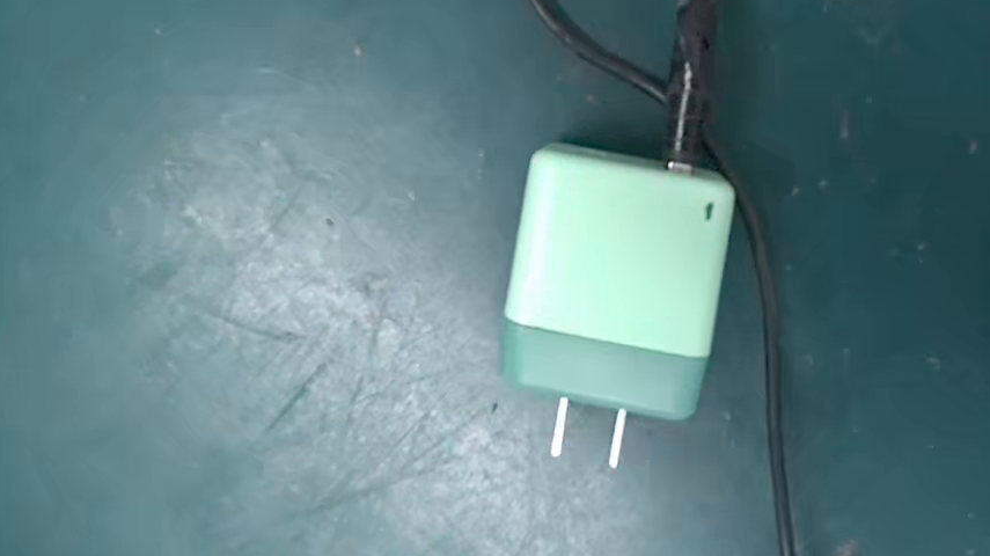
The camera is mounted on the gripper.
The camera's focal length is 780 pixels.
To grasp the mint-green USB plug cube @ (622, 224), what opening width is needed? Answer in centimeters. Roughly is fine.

4 cm.

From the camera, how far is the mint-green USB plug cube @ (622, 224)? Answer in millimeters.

152 mm.

